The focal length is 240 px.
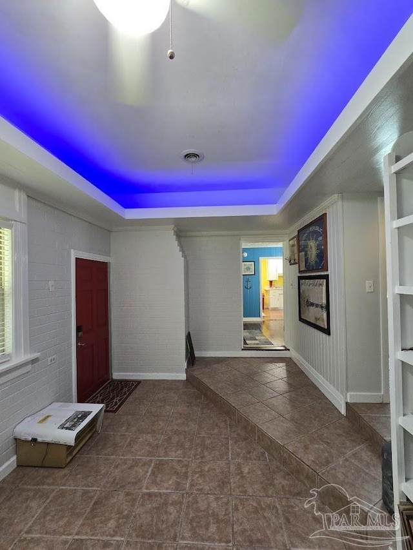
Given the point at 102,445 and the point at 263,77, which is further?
the point at 102,445

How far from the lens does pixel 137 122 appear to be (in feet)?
6.09

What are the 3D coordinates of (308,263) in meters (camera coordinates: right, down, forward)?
(1.37, -0.16, 3.22)

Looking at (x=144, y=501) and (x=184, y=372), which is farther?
(x=184, y=372)

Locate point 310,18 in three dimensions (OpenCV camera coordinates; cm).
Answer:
(49, -120, 112)

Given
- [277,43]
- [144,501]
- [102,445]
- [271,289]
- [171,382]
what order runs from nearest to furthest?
[277,43]
[144,501]
[102,445]
[171,382]
[271,289]

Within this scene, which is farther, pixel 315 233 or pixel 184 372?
pixel 184 372

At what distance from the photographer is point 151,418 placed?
107 inches

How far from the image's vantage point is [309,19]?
1.12 meters

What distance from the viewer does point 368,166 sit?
1.88m

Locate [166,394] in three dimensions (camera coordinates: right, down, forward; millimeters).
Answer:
(-537, 1625, 3254)

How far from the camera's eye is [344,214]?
8.12ft

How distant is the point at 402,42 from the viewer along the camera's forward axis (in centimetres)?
96

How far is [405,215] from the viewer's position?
52.3 inches

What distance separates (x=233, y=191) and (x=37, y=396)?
3.30m

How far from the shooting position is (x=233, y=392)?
295 centimetres

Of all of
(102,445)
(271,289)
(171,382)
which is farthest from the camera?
(271,289)

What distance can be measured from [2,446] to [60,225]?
2.08 meters

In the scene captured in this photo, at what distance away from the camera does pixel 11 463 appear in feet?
6.57

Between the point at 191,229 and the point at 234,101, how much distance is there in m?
2.42

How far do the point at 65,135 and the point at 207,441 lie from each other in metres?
3.05

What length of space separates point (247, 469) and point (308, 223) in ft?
9.33

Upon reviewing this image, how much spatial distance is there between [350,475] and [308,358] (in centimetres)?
175
